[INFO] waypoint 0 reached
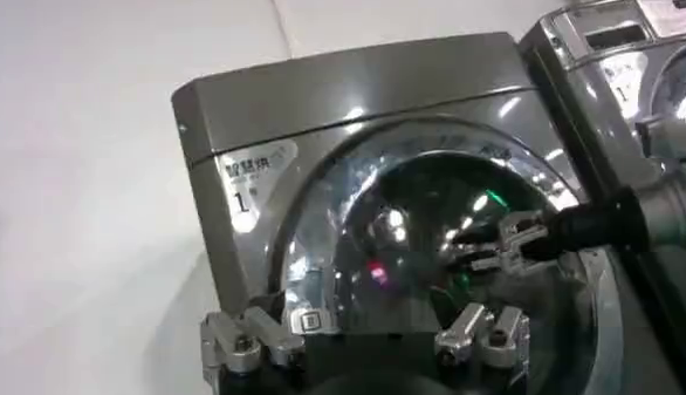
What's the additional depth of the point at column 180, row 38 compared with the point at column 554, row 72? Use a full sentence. Measured from the camera, the point at column 180, row 38 sits behind the point at column 554, row 72 by 0.620 m.
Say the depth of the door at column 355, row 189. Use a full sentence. In this image, the depth of the door at column 355, row 189 is roughly 0.566 m.
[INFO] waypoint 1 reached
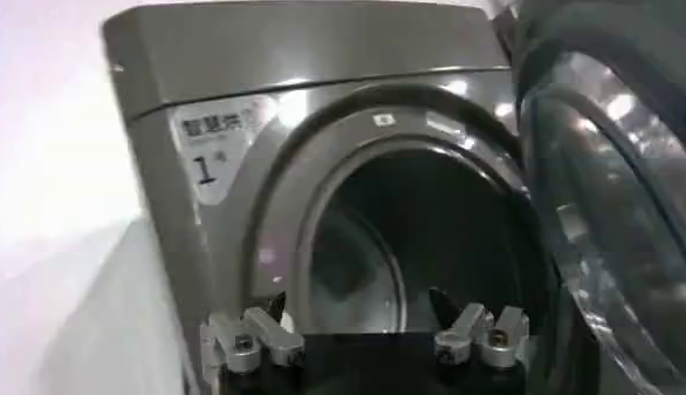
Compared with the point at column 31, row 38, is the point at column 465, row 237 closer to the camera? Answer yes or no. yes
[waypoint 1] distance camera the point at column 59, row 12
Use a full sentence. In camera coordinates, the point at column 59, row 12 has a depth of 1.105 m.
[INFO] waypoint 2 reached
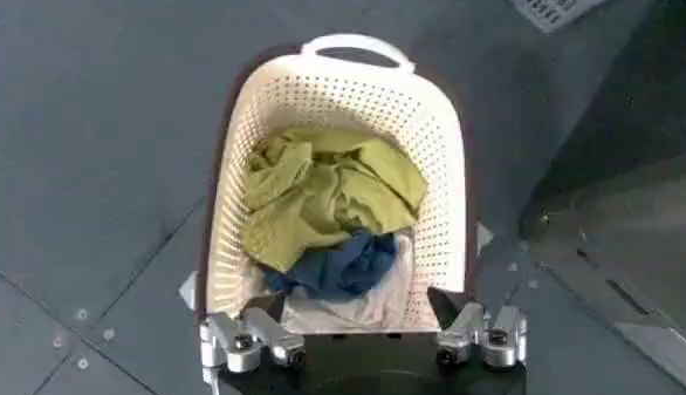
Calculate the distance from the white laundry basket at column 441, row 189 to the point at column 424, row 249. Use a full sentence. A straight line from the white laundry basket at column 441, row 189 to the point at column 424, row 249 would be 0.086 m long.
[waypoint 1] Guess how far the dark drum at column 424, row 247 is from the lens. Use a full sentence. The image puts the dark drum at column 424, row 247 at a depth of 0.583 m.
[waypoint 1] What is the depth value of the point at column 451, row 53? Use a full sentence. The point at column 451, row 53 appears at a camera distance of 0.657 m.
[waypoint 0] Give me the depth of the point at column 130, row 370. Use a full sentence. The point at column 130, row 370 lies at roughly 1.022 m from the camera.
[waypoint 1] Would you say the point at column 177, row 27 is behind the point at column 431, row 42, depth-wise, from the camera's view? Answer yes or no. no
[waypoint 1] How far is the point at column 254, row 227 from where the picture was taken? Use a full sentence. The point at column 254, row 227 is at a depth of 0.434 m.
